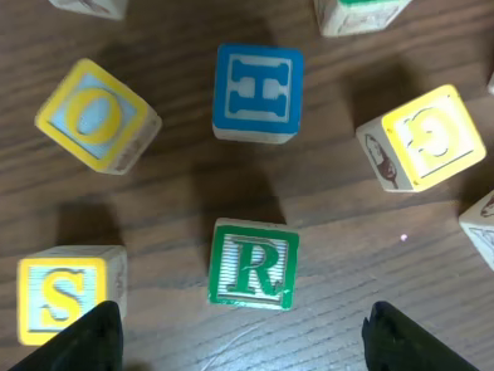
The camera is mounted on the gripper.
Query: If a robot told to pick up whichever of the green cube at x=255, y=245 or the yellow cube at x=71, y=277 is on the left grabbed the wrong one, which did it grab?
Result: The green cube
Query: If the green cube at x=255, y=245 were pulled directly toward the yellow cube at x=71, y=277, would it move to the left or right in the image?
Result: Left
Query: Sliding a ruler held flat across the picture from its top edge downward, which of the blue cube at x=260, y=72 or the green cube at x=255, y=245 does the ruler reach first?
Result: The blue cube
